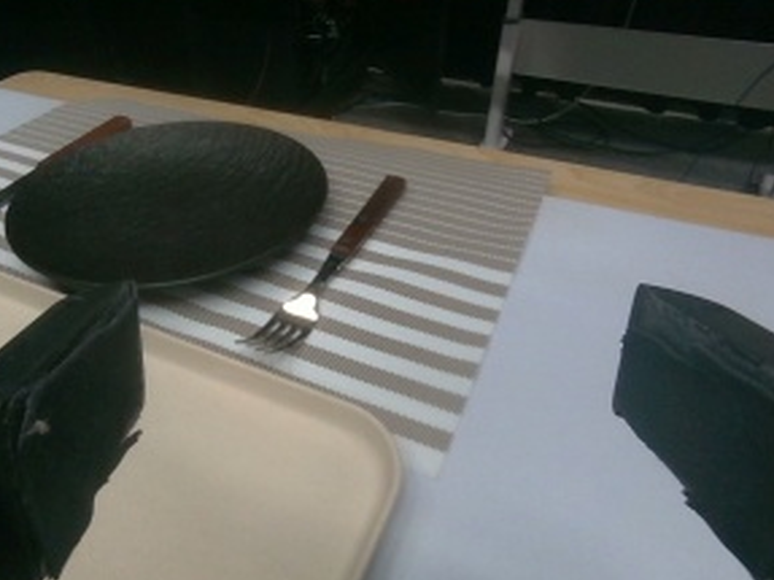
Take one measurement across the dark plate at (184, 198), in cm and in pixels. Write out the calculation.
Physical size ≈ 20.2 cm
Edge pixels: (5, 225), (323, 185)
Apparent size = √((323 − 5)² + (225 − 185)²) = 321 px
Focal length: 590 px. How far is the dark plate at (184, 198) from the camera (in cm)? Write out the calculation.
Distance = focal length × physical size / apparent size = 590 × 20.2 / 321 = 37.1 cm
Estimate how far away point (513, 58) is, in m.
1.614
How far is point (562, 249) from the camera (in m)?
0.369
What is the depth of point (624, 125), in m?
1.932
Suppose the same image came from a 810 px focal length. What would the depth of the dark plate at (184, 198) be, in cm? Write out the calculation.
Distance = focal length × physical size / apparent size = 810 × 20.2 / 321 = 51.0 cm
